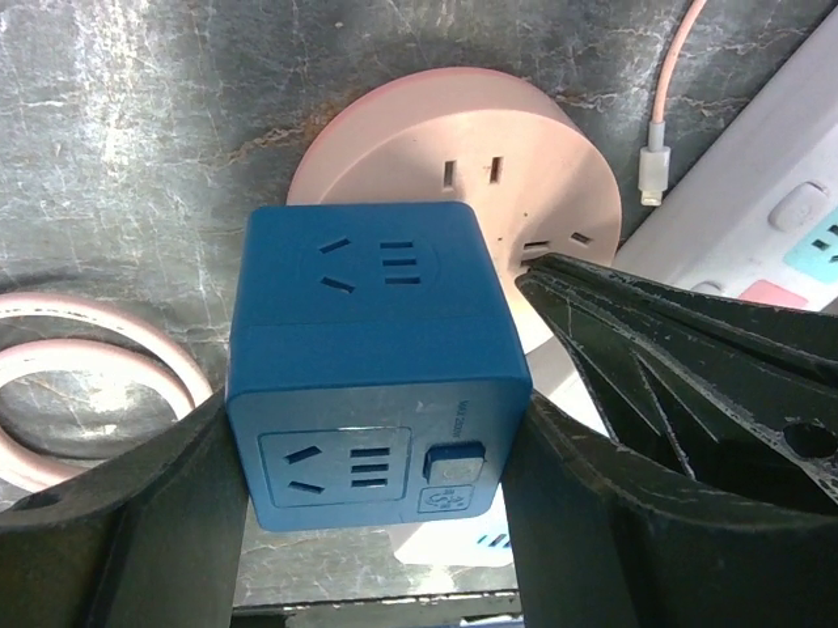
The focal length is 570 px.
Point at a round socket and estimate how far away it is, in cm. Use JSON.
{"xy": [455, 134], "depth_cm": 13.9}
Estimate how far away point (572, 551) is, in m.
0.09
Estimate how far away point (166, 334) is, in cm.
20.4
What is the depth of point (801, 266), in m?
0.20
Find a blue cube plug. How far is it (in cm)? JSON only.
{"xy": [377, 389], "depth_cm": 10.4}
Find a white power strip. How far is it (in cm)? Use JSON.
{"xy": [825, 147], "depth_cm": 16.2}
